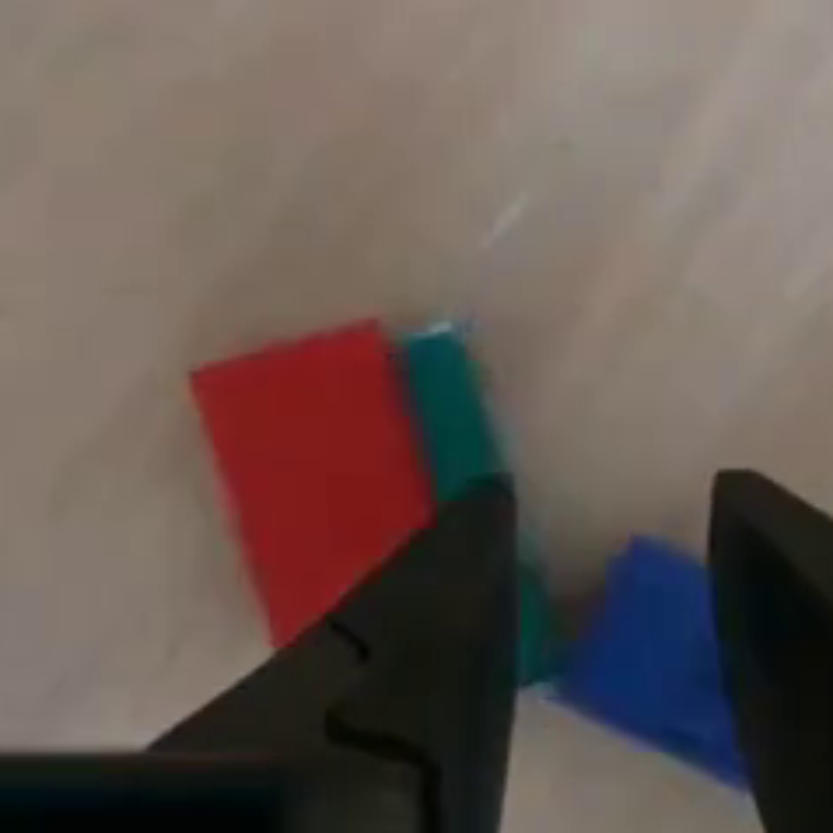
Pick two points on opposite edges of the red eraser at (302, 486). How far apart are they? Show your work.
Actual span: about 1.9 cm
Opposite edges: (237, 508), (413, 451)
Span in pixels = sqrt((413 - 237)^2 + (508 - 451)^2) = 185 px
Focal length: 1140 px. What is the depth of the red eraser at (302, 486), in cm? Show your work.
Distance from the camera = focal length * actual span / span in pixels = 1140 * 1.9 / 185 = 11.7 cm
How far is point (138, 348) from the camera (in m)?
0.116
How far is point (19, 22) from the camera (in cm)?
11.1
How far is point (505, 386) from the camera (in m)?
0.122
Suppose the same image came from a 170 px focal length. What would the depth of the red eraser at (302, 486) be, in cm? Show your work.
Distance from the camera = focal length * actual span / span in pixels = 170 * 1.9 / 185 = 1.7 cm
